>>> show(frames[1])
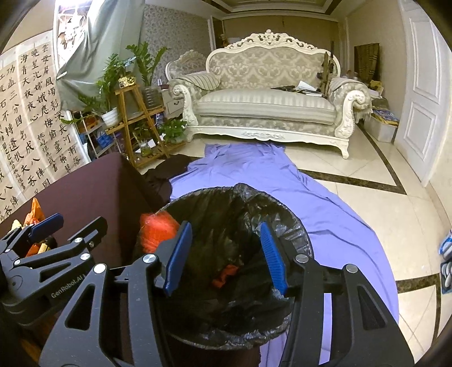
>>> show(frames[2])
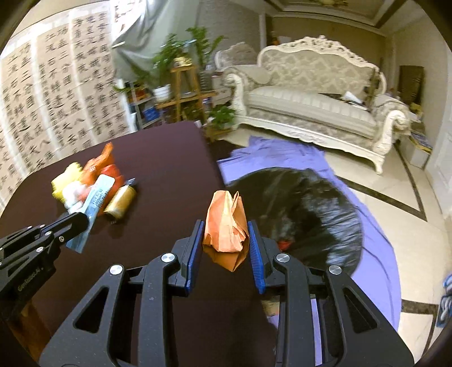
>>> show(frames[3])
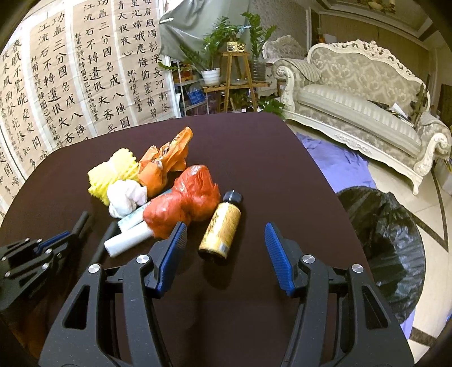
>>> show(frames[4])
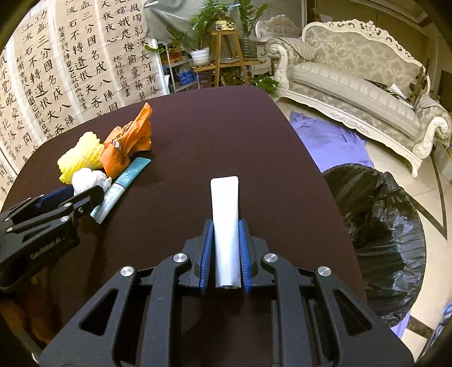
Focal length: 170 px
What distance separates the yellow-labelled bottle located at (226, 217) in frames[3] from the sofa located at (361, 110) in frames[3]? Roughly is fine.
The straight-line distance between the yellow-labelled bottle located at (226, 217) in frames[3] and the sofa located at (361, 110) in frames[3] is 5 feet.
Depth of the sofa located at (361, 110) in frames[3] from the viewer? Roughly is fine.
From the lens, the sofa located at (361, 110) in frames[3] is about 3 feet away.
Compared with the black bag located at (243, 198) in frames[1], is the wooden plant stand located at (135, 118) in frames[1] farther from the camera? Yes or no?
Yes.
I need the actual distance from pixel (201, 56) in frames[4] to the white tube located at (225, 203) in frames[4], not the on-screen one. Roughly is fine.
The 3D distance between pixel (201, 56) in frames[4] and the white tube located at (225, 203) in frames[4] comes to 4 feet.
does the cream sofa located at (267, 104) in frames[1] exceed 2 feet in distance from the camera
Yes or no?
Yes.
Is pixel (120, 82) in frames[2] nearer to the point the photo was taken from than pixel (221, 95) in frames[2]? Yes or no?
Yes.
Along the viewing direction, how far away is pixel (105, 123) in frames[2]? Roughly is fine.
The distance from the camera to pixel (105, 123) in frames[2] is 3 feet.
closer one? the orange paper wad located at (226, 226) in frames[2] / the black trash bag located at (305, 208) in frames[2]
Comparing the orange paper wad located at (226, 226) in frames[2] and the black trash bag located at (305, 208) in frames[2], the smaller distance from the camera belongs to the orange paper wad.
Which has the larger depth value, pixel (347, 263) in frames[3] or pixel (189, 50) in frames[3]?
Checking pixel (347, 263) in frames[3] against pixel (189, 50) in frames[3], the farther from the camera turns out to be pixel (189, 50) in frames[3].
